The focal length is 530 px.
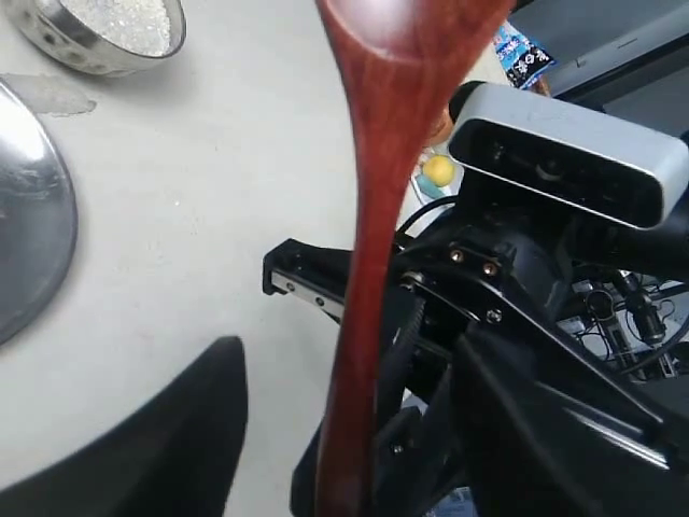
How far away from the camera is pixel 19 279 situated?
0.988 ft

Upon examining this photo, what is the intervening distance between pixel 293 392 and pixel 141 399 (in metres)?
0.153

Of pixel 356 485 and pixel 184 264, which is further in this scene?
pixel 184 264

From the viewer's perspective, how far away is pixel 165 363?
1.210 ft

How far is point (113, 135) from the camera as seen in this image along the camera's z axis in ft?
1.356

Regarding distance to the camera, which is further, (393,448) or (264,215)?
(264,215)

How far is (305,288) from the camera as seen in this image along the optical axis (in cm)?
23.8

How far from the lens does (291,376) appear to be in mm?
472

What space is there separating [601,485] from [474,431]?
4.2cm

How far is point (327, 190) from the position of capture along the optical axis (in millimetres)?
678

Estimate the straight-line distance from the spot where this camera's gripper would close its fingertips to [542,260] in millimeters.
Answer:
130

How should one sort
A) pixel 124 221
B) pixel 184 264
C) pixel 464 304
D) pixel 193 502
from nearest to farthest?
pixel 193 502 < pixel 464 304 < pixel 124 221 < pixel 184 264

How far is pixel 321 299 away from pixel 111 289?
0.628 ft

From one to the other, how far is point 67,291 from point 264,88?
0.387m

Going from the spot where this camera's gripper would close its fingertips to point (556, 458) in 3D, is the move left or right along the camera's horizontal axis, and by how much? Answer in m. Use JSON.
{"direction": "right", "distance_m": 0.026}

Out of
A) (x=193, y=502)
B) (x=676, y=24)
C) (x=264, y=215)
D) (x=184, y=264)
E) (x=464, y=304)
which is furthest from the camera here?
(x=676, y=24)

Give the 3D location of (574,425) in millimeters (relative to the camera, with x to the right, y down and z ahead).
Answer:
(34, 28, 79)

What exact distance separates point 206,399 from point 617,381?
12.6 cm

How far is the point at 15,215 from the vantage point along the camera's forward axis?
12.40 inches

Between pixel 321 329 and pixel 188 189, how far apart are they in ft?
0.634

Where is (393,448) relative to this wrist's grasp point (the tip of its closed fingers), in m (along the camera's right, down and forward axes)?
(0.013, 0.028, 0.031)

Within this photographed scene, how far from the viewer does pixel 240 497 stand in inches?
14.87

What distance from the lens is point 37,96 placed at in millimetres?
367

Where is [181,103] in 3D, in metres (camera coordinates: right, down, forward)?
(-0.152, -0.123, 0.500)

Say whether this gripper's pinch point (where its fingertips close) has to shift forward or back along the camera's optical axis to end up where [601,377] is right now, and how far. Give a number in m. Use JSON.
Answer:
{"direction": "forward", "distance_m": 0.038}

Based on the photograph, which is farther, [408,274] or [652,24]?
[652,24]

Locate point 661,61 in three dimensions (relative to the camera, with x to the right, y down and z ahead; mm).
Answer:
(2617, -1416, 4396)
